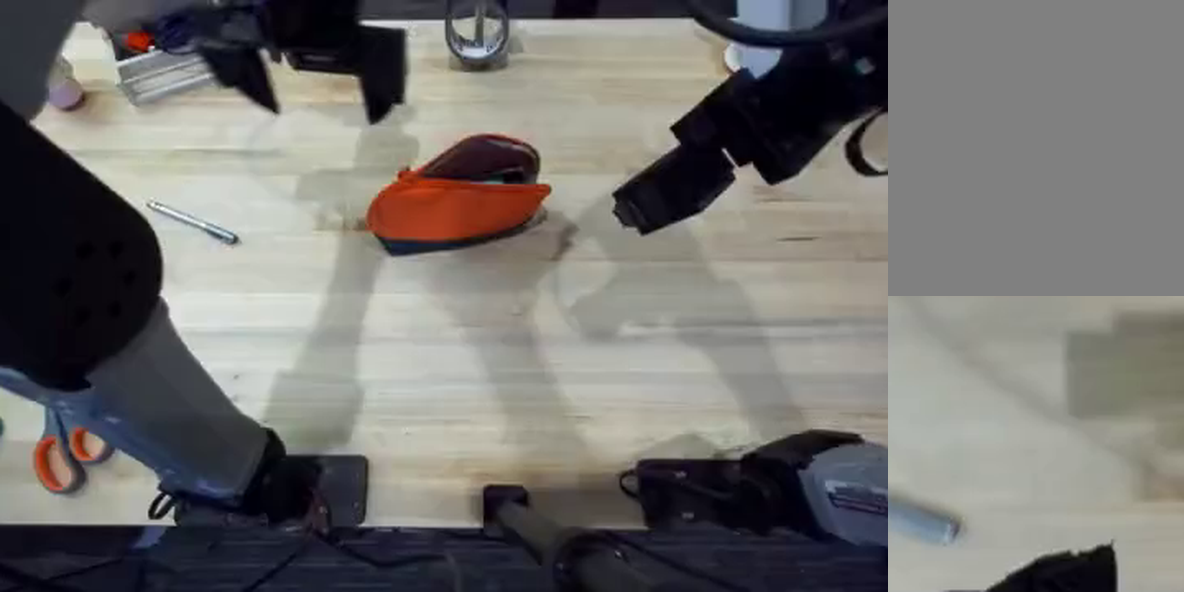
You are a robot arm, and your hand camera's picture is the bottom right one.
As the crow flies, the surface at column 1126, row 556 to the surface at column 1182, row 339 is 5.0 in.
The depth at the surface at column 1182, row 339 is 13.0 in.
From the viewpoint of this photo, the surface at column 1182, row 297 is 12.7 in away.
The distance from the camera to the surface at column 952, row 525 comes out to 15.2 in.
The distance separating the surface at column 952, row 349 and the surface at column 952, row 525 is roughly 3.9 in.
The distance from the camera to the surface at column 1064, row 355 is 13.5 in.
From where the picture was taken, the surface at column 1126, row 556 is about 14.8 in away.
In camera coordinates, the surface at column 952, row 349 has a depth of 13.9 in.
